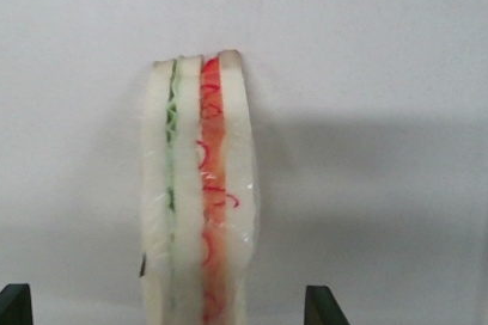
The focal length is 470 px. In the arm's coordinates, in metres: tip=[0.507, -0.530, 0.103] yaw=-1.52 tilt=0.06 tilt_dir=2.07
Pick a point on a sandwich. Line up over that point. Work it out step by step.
Sandwich: at (200, 222)
Where the gripper would land: (179, 263)
Gap right in the picture ≈ 0.009 m
Gap up in the picture ≈ 0.017 m
Picture right, in the arm's axes = (cos(yaw), sin(yaw)) = (cos(-1.52), sin(-1.52)) = (0.051, -0.999)
Picture up, in the arm's axes = (-sin(yaw), cos(yaw)) = (0.999, 0.051)
Move = gap right · picture right + gap up · picture up = 0.009 · (0.051, -0.999) + 0.017 · (0.999, 0.051) = (0.017, -0.008) m
New position = tip + move = (0.507, -0.530) + (0.017, -0.008) = (0.524, -0.538) m
Length of the move = √(0.017² + (-0.008)²) = 0.019 m
Lined up to begin with (within 0.02 m)? 0.019 < 0.02, so yes
